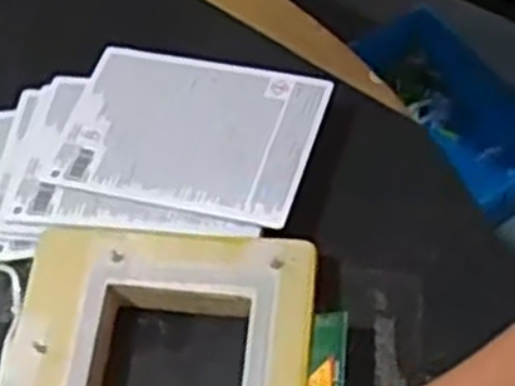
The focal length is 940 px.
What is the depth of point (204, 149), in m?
0.62
